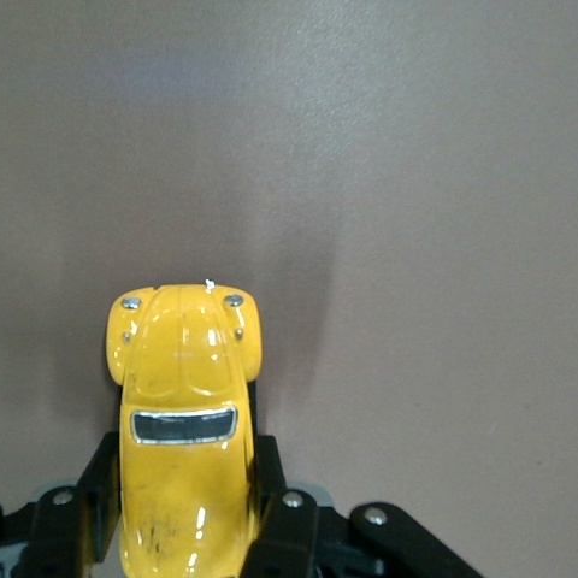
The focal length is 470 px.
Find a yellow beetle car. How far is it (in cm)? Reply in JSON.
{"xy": [181, 342], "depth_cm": 13.1}
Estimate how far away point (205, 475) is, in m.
0.124
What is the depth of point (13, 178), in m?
0.146
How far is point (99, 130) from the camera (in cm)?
14.6
